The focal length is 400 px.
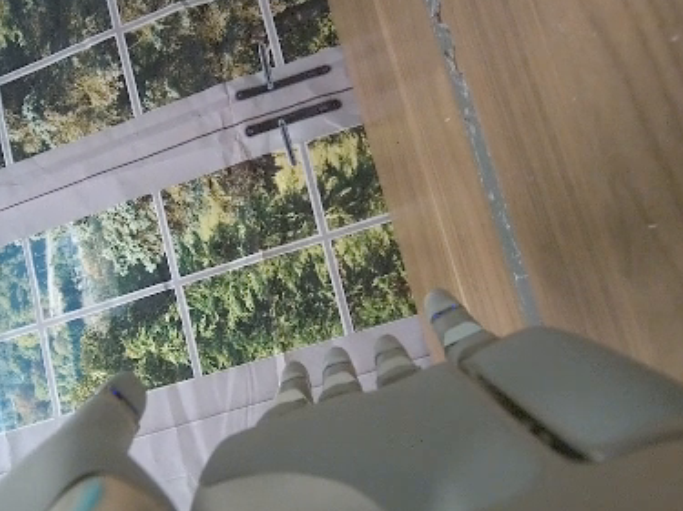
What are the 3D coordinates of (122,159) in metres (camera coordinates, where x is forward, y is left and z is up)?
(0.500, 0.287, 0.116)

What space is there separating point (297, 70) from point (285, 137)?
0.081m

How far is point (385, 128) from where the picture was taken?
42.8 centimetres

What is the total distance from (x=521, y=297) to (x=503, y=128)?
0.086 metres

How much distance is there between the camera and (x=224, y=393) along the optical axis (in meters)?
0.464

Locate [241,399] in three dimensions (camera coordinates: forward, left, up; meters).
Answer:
(0.465, 0.123, -0.162)

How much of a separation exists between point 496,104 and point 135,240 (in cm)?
43.0

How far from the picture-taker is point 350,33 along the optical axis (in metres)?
0.466

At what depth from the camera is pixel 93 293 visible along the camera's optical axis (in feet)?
1.546

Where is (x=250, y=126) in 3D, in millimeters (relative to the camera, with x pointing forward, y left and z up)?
(515, 119, 148)

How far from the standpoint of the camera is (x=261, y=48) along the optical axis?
53.3cm

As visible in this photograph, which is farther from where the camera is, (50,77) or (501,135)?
(50,77)

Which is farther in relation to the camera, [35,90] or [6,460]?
[35,90]

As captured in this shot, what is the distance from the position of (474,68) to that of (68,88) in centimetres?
52.7

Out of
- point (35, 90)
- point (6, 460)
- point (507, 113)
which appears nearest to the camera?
point (507, 113)

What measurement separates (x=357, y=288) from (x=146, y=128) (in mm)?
332

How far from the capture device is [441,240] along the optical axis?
0.351 meters

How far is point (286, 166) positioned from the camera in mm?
512

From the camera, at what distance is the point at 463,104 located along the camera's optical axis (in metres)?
0.256

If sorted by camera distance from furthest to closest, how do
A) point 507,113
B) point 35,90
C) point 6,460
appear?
1. point 35,90
2. point 6,460
3. point 507,113

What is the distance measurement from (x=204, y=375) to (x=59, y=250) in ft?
0.815

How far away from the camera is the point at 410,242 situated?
449 millimetres
